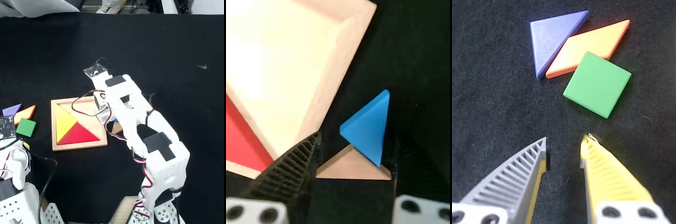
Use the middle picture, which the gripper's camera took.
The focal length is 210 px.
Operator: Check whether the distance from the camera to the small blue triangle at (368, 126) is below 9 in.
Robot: yes
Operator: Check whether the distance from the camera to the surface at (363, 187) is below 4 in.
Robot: no
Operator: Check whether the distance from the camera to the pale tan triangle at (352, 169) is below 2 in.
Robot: no
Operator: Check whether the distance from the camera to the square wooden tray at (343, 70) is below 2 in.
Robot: no
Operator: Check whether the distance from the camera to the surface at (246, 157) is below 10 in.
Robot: yes
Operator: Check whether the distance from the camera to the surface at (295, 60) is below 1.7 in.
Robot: no
